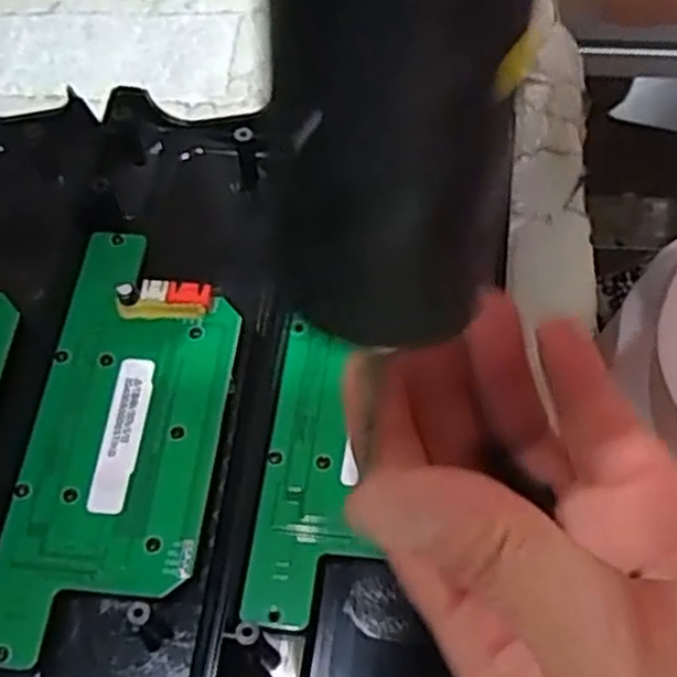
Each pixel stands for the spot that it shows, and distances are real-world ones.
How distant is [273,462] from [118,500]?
45 mm

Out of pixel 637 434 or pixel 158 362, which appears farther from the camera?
pixel 158 362

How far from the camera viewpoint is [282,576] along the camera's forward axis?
22.0 centimetres

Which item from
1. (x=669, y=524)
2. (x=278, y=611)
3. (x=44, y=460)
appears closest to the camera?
(x=669, y=524)

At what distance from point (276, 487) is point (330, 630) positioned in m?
0.042

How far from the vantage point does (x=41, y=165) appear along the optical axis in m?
0.299

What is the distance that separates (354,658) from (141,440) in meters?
0.087

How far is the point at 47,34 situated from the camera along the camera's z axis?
0.342 metres

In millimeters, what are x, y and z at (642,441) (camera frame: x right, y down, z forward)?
(68, 23, 182)

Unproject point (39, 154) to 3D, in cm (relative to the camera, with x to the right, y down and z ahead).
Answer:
(-10.4, -6.3, 30.0)

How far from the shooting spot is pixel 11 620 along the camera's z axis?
0.214 m

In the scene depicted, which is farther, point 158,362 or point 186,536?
point 158,362

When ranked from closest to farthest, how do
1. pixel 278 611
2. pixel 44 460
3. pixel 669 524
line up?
pixel 669 524 → pixel 278 611 → pixel 44 460

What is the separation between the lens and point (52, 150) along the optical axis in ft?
0.984

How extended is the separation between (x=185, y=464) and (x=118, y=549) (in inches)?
1.18

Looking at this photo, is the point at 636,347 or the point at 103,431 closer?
the point at 103,431

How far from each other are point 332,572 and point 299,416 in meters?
0.047

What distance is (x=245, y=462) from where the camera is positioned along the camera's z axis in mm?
238

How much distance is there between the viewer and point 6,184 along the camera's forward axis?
0.298 metres

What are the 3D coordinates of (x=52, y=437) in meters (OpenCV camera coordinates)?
(-0.084, 0.029, 0.243)

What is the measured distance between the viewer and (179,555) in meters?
0.223

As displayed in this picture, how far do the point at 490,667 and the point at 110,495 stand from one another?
12.1 cm

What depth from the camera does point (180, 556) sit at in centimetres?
22.3
